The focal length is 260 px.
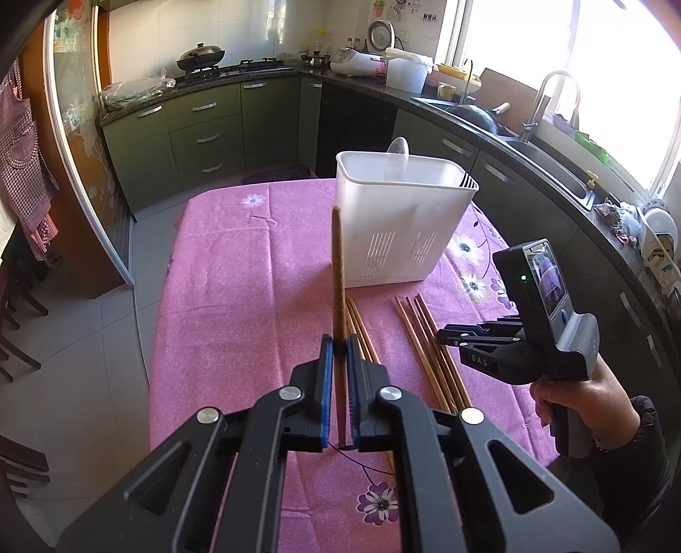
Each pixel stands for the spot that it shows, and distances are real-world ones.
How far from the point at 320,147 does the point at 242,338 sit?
153.3cm

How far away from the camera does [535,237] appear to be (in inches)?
25.12

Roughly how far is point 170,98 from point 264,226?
4.478ft

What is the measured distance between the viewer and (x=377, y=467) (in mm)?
204

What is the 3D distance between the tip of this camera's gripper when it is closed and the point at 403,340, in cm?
18.6

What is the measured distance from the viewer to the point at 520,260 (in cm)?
15.8

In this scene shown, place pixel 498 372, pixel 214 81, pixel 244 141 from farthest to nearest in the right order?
pixel 244 141
pixel 214 81
pixel 498 372

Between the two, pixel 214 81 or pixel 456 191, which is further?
pixel 214 81

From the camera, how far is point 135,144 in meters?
1.027

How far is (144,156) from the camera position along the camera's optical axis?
1.128m

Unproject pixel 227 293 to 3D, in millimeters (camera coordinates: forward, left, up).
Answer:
(312, 140, -18)

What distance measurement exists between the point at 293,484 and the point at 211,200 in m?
0.459

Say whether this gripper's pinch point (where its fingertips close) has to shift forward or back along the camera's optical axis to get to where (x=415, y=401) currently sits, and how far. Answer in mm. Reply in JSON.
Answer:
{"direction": "back", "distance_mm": 56}

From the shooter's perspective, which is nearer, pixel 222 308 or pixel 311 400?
pixel 311 400

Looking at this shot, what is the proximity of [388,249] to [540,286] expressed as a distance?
16.7 cm

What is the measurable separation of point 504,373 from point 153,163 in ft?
5.960

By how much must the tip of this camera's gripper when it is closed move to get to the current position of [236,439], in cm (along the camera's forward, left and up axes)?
(-6.6, 3.1, -1.4)

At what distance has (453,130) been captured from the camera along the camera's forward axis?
0.731 meters

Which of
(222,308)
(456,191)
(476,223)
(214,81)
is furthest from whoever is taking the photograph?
(214,81)

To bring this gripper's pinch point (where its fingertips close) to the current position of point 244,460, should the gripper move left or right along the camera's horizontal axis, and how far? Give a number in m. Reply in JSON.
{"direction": "left", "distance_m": 0.023}

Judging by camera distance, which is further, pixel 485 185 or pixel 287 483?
pixel 485 185

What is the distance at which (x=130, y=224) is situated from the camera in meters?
1.310

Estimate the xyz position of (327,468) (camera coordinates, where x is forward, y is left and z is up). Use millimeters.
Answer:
(200, 10, -179)

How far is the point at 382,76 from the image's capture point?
1.154 meters

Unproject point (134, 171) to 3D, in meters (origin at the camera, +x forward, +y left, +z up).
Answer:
(1.145, 1.253, 0.663)

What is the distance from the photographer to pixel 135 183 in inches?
47.60

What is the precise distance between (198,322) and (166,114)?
1.482m
